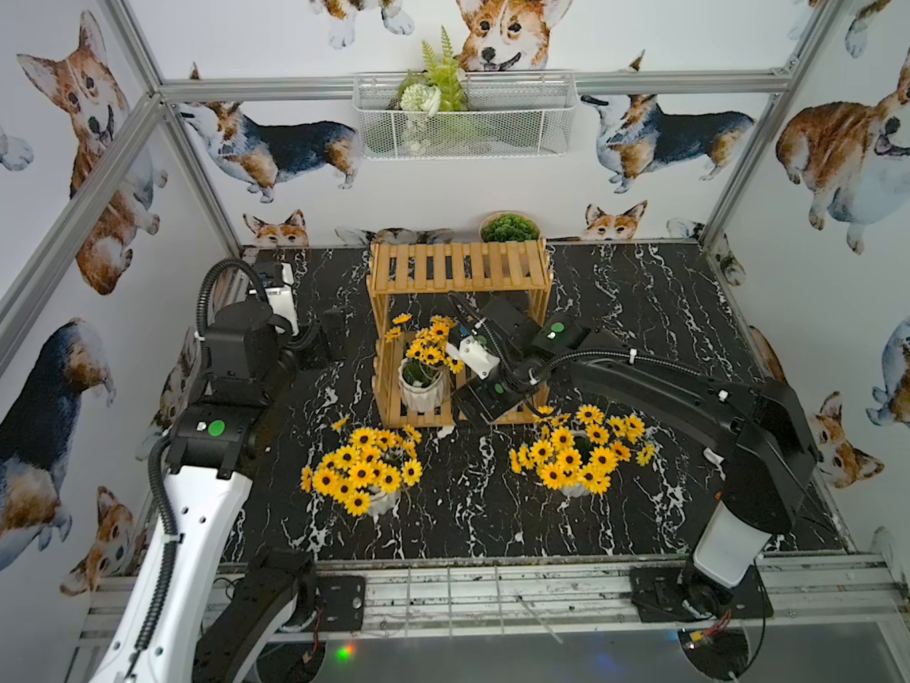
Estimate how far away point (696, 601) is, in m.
0.674
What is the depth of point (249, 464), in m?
0.481
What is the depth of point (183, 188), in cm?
106.6
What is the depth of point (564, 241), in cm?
127.8
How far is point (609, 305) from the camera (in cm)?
113.2
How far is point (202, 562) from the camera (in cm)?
42.5
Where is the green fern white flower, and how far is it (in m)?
(433, 89), 0.831 m
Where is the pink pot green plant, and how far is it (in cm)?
(502, 226), 111.2 cm
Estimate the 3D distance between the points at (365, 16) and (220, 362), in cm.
66.3
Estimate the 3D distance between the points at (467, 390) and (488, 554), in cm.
29.2
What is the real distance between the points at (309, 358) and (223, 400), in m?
0.133
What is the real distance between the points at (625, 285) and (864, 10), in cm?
62.8
